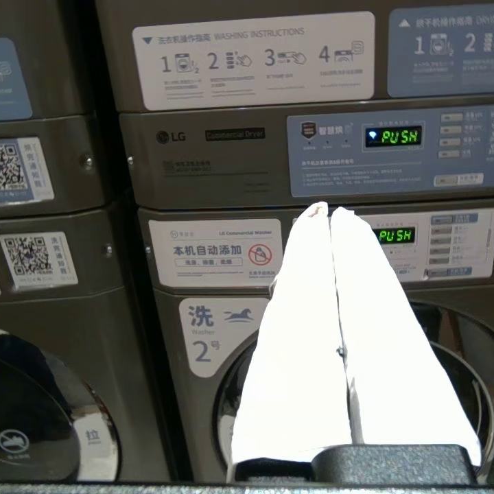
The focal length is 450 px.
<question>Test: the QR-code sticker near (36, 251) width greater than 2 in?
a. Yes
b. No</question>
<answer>a.</answer>
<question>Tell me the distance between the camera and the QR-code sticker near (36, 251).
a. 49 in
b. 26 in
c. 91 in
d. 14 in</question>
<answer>b.</answer>
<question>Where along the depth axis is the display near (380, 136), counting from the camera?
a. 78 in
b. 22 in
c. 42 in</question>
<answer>b.</answer>
